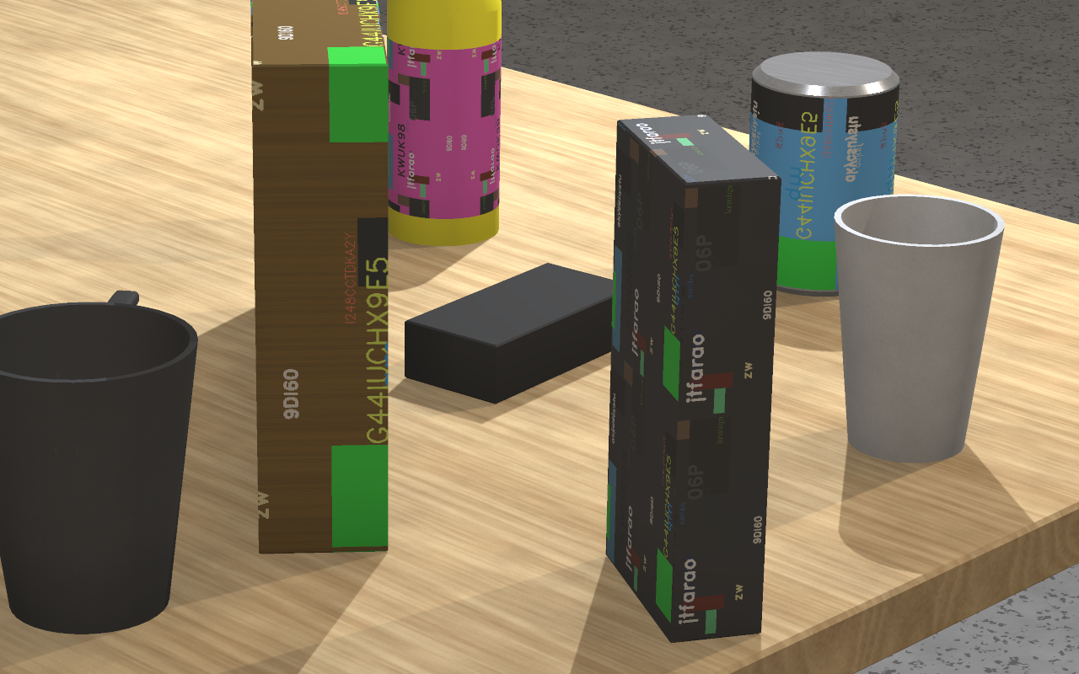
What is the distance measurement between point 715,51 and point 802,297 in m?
3.14

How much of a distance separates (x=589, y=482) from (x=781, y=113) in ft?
0.94

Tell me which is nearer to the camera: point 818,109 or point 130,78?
point 818,109

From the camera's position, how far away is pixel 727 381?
1193 millimetres

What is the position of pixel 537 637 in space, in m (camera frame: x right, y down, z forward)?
(-0.001, 0.116, 1.229)

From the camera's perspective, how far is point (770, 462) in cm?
139.9

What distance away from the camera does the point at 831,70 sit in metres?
1.60

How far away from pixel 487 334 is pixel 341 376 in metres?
0.20

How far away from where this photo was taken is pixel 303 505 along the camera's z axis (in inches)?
50.84

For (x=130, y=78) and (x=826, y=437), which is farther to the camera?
(x=130, y=78)

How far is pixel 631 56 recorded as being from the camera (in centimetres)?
468.8

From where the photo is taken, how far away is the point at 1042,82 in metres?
4.58

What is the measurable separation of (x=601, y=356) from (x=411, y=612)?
301 mm

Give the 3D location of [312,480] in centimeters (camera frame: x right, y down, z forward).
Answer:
(-9.2, 5.8, 128.8)

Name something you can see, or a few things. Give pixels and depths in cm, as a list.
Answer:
- cup (913, 319): 137.1 cm

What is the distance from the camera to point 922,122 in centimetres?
438.3

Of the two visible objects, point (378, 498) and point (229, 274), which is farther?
point (229, 274)

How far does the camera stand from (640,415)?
1239 millimetres
